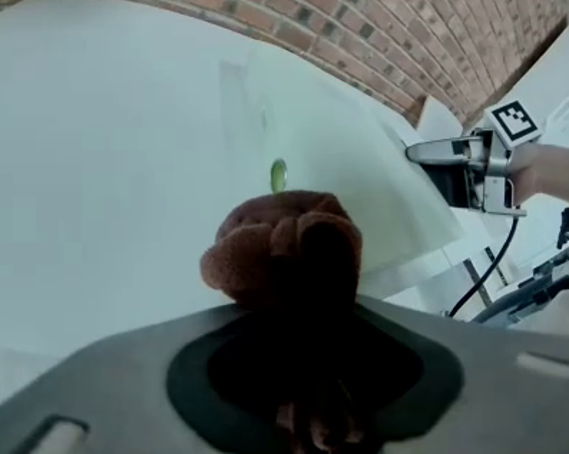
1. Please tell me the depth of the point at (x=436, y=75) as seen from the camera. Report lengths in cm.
61.1 cm
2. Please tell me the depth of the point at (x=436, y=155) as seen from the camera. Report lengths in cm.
23.3 cm
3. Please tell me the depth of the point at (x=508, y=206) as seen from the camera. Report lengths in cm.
19.2 cm
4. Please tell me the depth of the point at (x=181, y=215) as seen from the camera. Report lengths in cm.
16.2 cm
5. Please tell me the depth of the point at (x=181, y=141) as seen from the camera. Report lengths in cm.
18.9 cm
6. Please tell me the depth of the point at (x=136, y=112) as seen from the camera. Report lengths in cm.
17.6 cm
